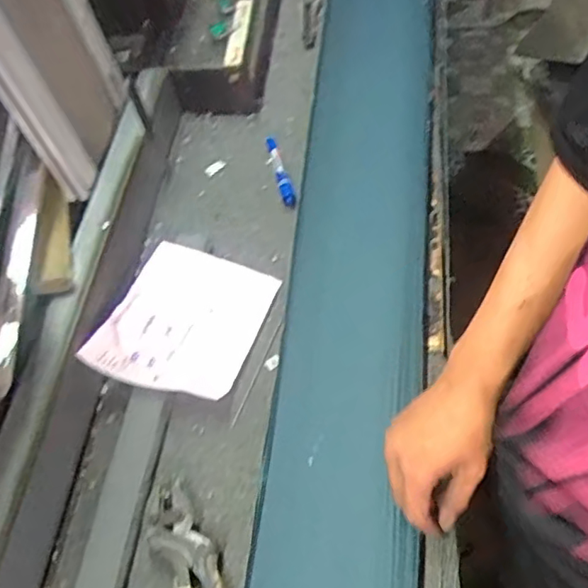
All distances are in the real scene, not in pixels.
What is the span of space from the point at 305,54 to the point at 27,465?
2.593 feet

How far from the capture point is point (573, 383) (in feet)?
1.102

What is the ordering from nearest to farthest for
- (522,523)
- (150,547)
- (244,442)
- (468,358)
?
(522,523) → (468,358) → (150,547) → (244,442)

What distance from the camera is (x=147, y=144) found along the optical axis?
0.834 m

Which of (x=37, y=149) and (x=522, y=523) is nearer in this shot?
(x=522, y=523)

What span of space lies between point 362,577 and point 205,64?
29.13 inches

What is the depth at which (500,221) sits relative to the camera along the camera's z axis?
2.084 meters

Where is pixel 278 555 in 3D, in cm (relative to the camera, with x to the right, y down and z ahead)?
(-1.5, 24.9, 50.8)

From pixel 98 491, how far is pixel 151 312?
20.4 centimetres

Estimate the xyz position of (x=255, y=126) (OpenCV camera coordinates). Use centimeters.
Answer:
(-5.3, -25.5, 94.1)

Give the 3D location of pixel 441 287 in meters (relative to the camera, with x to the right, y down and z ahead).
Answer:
(0.186, -0.005, 0.689)

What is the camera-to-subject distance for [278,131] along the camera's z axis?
0.907m

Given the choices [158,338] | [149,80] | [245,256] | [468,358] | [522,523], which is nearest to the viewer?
[522,523]

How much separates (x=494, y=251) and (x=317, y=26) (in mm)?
1220

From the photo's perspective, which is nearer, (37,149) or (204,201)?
(37,149)

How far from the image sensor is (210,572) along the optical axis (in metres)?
0.506

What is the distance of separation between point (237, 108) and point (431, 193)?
352 millimetres

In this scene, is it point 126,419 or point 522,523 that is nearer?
point 522,523

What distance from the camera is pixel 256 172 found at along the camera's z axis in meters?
0.867

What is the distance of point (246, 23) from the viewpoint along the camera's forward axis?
0.957 m

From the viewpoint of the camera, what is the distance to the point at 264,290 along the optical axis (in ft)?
2.359

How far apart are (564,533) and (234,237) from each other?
1.811 ft

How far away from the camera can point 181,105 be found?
89.5cm
